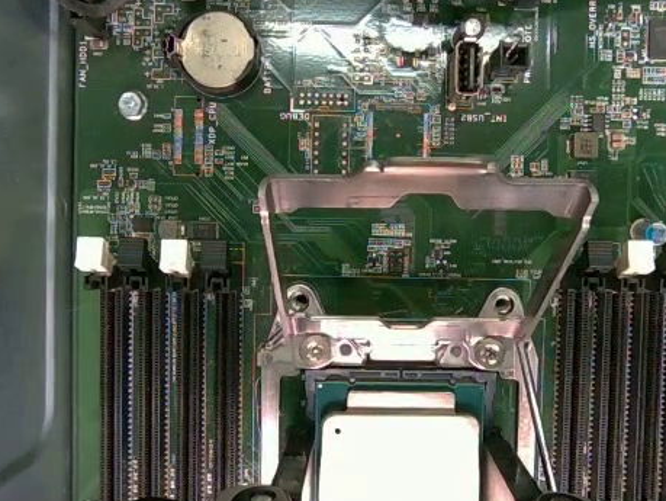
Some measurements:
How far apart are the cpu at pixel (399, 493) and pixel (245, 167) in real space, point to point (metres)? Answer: 0.097 metres.
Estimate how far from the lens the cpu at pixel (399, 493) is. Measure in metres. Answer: 0.149 metres.
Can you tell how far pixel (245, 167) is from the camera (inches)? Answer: 6.4 inches.
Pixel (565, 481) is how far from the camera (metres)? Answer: 0.158 metres.
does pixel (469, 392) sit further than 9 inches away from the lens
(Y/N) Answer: N.
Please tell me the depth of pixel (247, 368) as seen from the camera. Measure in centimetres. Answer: 16.1 centimetres.
